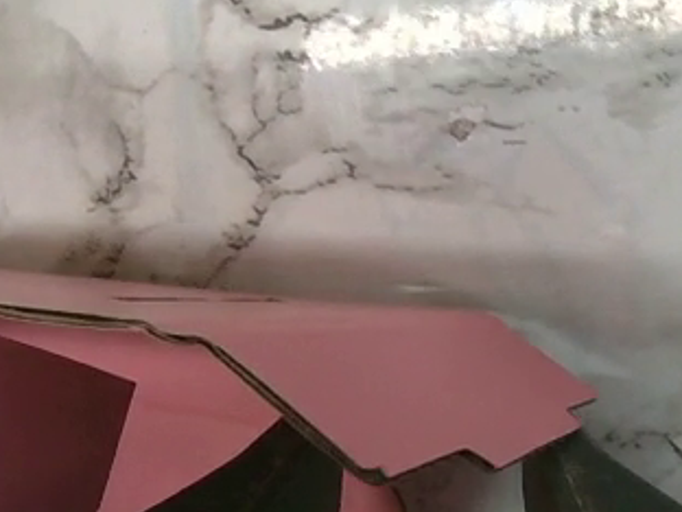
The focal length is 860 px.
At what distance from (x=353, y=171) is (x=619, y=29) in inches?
2.21

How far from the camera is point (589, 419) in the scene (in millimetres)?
149

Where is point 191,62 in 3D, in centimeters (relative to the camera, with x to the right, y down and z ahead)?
(-2.9, -3.9, 18.1)

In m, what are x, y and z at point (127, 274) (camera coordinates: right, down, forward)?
(-0.047, 0.004, 0.201)

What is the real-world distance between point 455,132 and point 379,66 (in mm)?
19

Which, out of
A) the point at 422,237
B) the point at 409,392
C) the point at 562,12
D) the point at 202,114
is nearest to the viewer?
the point at 409,392

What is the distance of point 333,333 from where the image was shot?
122 millimetres

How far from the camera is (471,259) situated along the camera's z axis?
0.512 feet

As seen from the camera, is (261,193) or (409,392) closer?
(409,392)

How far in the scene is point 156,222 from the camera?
194 mm

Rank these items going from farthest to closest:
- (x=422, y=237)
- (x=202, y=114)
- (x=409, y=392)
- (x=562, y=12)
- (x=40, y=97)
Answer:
(x=40, y=97) → (x=202, y=114) → (x=422, y=237) → (x=562, y=12) → (x=409, y=392)

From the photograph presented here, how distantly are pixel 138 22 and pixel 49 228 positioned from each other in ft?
0.18

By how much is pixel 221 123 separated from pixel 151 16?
27 mm

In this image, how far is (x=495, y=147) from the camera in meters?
0.15

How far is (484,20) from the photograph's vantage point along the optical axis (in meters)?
0.15

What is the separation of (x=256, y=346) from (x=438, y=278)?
0.189 feet

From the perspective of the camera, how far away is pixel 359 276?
0.17 m

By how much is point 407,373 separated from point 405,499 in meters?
0.06

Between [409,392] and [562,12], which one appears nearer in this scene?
[409,392]

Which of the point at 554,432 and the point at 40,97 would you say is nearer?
the point at 554,432

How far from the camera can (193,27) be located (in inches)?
7.05

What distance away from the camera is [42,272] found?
21.5cm

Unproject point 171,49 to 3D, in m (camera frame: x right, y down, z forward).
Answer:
(-0.034, -0.042, 0.183)
